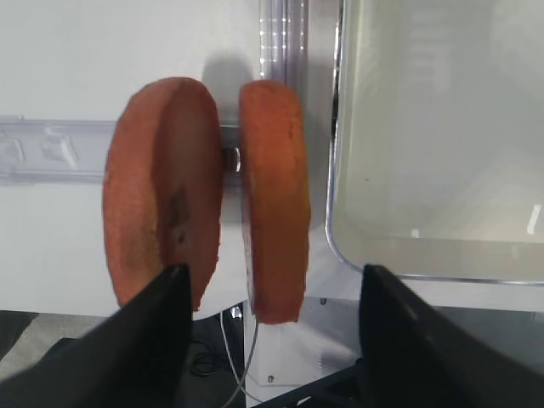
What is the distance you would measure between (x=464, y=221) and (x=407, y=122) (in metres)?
0.063

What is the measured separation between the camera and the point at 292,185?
0.123 metres

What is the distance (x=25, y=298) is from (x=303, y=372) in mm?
393

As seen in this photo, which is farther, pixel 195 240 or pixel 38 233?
pixel 38 233

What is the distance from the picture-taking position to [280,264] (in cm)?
12.7

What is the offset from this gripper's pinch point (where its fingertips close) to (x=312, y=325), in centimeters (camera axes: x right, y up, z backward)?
(4.8, -14.8, -40.3)

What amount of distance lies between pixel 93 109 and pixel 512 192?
21.7cm

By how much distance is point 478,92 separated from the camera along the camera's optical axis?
195 millimetres

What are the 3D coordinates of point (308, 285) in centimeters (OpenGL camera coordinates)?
(2.1, -5.9, -24.7)

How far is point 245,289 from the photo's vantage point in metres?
0.252

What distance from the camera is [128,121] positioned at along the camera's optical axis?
5.13 inches

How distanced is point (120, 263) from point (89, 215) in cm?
12.7

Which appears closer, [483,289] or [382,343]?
[382,343]

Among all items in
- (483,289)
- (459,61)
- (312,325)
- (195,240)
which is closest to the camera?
(195,240)

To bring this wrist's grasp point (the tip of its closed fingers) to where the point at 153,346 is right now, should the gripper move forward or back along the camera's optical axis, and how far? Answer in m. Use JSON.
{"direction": "back", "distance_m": 0.034}

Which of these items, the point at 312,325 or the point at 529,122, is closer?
the point at 529,122

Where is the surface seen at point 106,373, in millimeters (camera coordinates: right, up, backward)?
(-27, -30, -67)

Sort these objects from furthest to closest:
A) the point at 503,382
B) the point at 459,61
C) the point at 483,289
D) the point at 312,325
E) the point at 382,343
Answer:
the point at 312,325 → the point at 483,289 → the point at 459,61 → the point at 382,343 → the point at 503,382

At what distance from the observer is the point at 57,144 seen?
225 mm

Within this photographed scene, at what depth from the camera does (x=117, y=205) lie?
12.4cm

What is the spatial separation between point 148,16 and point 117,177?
0.348 ft

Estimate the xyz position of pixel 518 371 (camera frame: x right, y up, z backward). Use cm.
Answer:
(4.0, -3.0, -6.8)

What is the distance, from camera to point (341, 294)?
24.7cm

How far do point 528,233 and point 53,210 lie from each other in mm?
260

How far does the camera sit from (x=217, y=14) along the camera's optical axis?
0.635 ft

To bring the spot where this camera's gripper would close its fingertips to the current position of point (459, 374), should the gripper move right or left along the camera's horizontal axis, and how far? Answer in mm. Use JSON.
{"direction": "right", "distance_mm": 29}

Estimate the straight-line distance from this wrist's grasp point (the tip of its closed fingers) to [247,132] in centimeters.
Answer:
4.7
